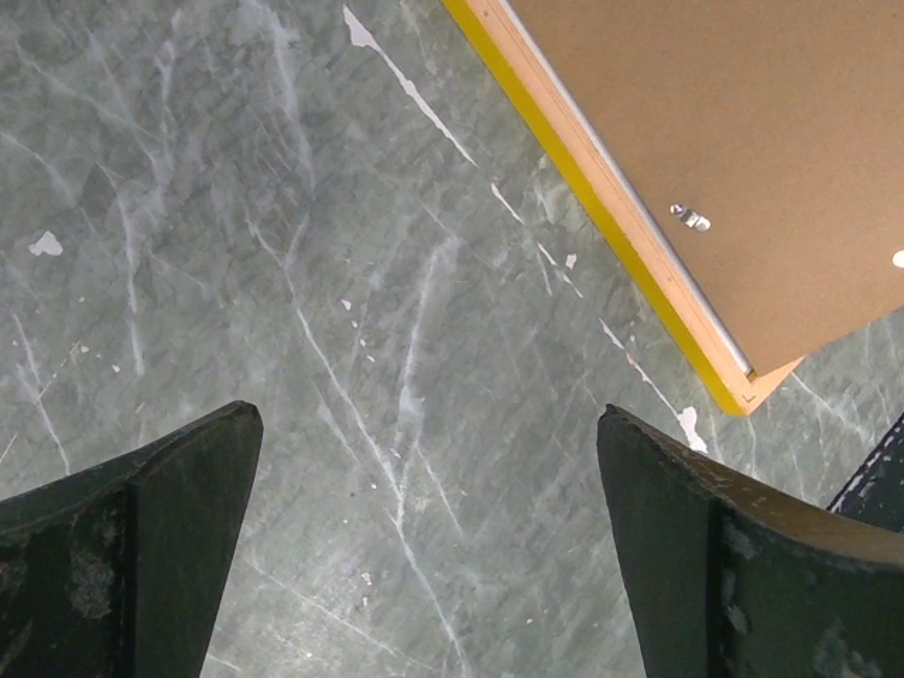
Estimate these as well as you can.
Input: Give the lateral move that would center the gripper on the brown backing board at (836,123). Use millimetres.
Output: right by 187 mm
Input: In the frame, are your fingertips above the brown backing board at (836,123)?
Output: no
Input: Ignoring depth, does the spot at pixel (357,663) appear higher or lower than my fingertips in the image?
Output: lower
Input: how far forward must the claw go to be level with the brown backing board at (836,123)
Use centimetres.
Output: 18.2 cm
